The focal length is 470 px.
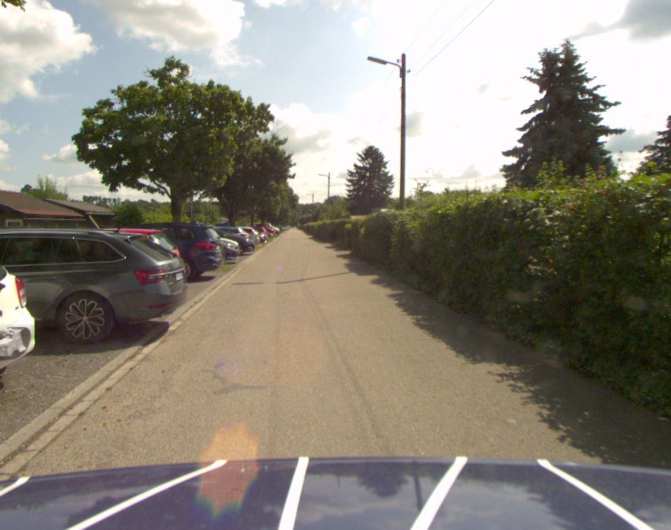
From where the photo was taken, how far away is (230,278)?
46.3 ft

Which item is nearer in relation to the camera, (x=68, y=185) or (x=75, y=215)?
(x=75, y=215)

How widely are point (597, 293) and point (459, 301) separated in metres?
3.87

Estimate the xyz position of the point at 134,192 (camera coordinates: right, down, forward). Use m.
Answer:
(-6.18, -2.20, 13.64)

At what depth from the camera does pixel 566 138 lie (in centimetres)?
2886

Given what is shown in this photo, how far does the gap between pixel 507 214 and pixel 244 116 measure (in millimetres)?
10027

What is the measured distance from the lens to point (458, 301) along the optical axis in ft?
27.7

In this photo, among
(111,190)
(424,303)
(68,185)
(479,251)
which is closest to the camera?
(479,251)

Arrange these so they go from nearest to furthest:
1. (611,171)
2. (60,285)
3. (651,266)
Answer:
(651,266), (60,285), (611,171)

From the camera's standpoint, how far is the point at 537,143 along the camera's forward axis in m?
30.1

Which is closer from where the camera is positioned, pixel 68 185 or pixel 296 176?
pixel 296 176

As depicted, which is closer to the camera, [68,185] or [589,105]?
[589,105]

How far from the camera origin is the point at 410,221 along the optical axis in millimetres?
12785

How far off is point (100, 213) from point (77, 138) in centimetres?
1260

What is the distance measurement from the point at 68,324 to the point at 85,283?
0.55 meters

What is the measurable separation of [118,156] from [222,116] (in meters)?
3.31

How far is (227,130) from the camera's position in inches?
583

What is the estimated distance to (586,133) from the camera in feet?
93.3

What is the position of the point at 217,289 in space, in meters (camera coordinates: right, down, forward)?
(-3.04, 0.61, 11.67)

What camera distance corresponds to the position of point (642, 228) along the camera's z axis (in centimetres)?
392

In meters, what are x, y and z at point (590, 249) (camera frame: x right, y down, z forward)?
(2.63, -0.18, 5.08)

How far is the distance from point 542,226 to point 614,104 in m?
29.3

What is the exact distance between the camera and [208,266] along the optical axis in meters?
12.4
